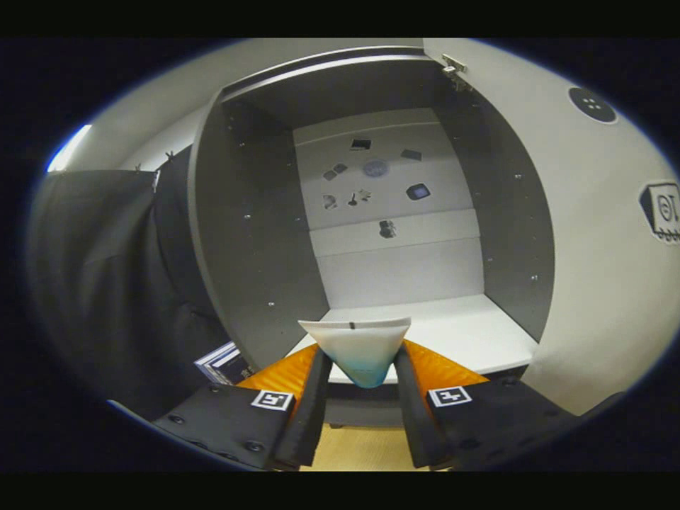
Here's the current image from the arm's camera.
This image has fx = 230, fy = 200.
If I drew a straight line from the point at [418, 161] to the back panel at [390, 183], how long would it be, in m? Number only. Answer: 0.091
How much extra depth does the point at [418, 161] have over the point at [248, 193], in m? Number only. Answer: 0.118
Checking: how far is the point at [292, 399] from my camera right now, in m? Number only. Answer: 0.074
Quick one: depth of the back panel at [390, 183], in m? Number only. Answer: 0.489
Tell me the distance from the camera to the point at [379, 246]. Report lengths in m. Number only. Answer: 0.511
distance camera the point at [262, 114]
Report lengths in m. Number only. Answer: 0.393
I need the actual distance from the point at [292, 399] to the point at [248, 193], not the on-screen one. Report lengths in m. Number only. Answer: 0.349
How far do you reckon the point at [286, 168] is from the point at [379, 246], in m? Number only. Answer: 0.291
